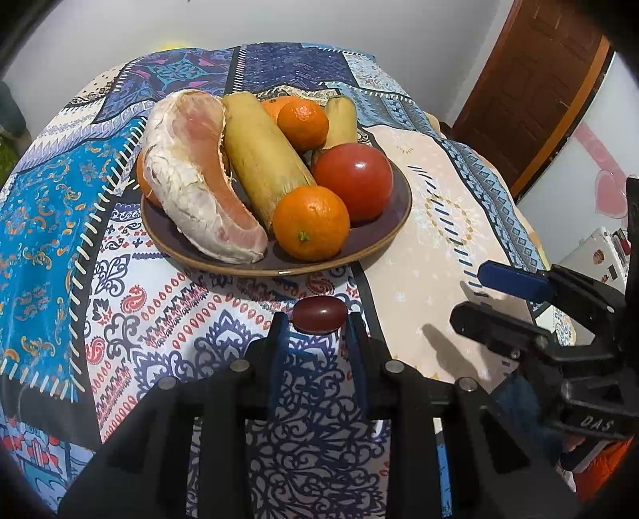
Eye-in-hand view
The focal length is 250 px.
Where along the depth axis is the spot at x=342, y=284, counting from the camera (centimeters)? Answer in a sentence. The spot at x=342, y=284 has a depth from the camera of 13.7 centimeters.
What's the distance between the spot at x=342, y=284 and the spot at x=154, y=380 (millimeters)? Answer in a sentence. The distance of the spot at x=342, y=284 from the spot at x=154, y=380 is about 115 millimeters.
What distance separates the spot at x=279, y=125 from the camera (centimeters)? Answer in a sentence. The range from the camera to the spot at x=279, y=125 is 14.1 centimeters.
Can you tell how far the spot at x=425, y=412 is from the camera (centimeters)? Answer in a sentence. Seen from the camera, the spot at x=425, y=412 lies at a depth of 5.4 centimeters.
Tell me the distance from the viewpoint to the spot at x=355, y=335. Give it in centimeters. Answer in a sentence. The spot at x=355, y=335 sits 9.8 centimeters from the camera.
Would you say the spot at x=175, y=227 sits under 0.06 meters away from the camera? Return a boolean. false
